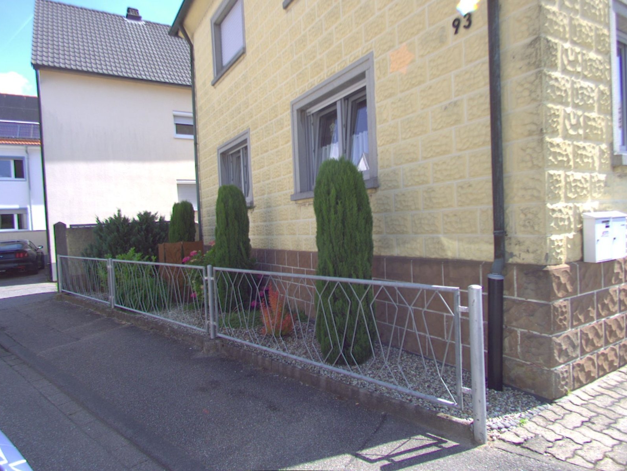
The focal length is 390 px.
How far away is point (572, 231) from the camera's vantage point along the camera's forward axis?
303cm

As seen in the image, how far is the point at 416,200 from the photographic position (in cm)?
396

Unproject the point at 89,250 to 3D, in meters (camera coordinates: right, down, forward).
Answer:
(-5.17, 0.33, 8.78)

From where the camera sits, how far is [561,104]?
2.95 m

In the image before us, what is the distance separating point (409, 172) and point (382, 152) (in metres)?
0.47

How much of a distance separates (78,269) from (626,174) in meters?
9.88

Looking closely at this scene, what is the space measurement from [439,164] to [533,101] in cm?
90

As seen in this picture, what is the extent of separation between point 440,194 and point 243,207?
138 inches

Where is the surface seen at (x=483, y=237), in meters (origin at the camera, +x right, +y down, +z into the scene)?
(1.43, 0.02, 3.35)

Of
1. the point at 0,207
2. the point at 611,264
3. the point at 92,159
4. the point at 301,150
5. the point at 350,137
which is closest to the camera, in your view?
the point at 611,264

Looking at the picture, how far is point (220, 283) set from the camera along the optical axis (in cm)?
631

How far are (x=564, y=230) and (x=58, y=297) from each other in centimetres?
949

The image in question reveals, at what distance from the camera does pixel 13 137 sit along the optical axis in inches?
845

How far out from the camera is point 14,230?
21.6 meters

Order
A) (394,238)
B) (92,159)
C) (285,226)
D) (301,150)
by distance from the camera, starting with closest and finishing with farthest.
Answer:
(394,238) → (301,150) → (285,226) → (92,159)

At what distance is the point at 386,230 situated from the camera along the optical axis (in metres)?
4.29

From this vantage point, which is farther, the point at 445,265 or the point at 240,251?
the point at 240,251

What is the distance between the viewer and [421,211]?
3909 mm

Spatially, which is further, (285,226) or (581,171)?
(285,226)

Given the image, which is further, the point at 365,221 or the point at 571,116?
the point at 365,221

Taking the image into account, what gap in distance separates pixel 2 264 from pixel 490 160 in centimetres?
1593

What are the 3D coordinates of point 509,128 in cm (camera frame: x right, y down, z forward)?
(152, -81, 312)

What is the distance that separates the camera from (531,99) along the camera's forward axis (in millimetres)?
2992
